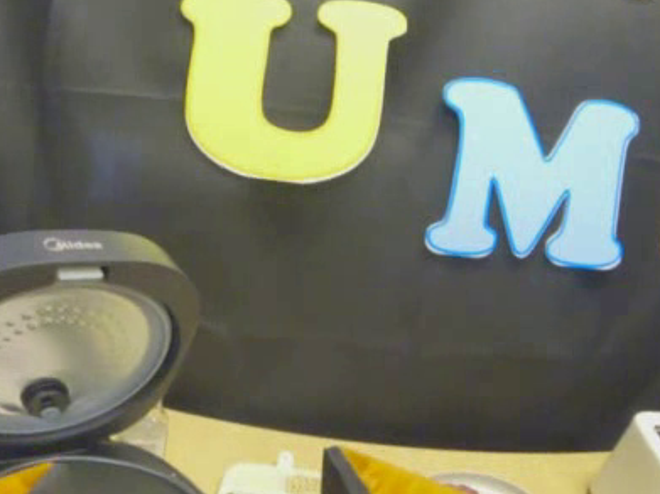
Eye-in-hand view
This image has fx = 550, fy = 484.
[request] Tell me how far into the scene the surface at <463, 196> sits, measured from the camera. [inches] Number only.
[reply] 33.5
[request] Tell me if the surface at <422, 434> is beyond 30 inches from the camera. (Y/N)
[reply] Y
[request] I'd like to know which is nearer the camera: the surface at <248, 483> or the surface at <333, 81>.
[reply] surface at <248, 483>
